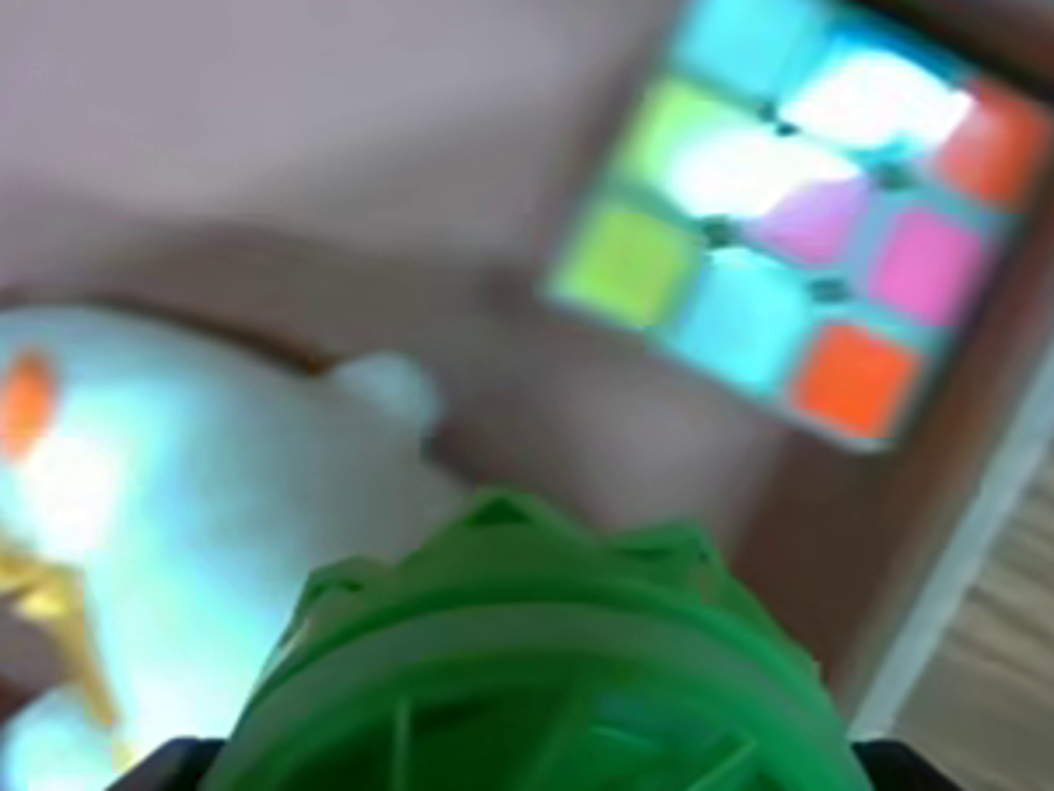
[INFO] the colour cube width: 2.3 inches
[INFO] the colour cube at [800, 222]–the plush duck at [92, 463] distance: 4.7 inches
